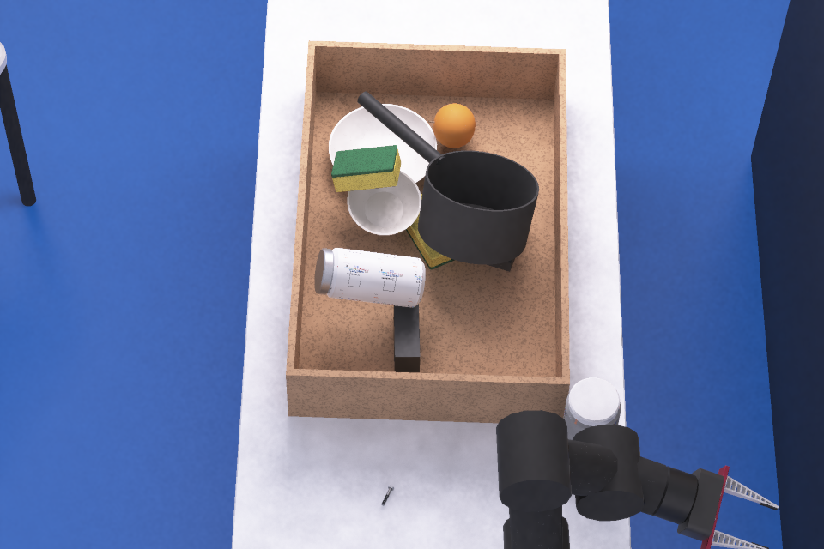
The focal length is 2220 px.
**Question:** What is the distance between the camera and the pot near (469, 188), in cm?
**Answer:** 337

**Question:** Pick the farther one: the jar near (370, 277) or the spot at (743, 347).
**Answer:** spot at (743, 347)

**Question:** How far back from the lens is the bowl near (386, 207), in cm?
**Answer:** 337

**Question:** how much behind the block near (406, 339) is the spot at (775, 436)
Measure in cm.
**Answer:** 79

**Question:** How far into the scene is the spot at (338, 67), counting from the camera, in cm?
**Answer:** 348

**Question:** Estimate the distance between the camera and the spot at (719, 523). Measure in cm.
**Answer:** 394

**Question:** Please tell me the depth of the spot at (41, 224) as seen from the camera. Measure in cm.
**Answer:** 426

**Question:** Give me the depth of the spot at (410, 81). Measure in cm.
**Answer:** 350

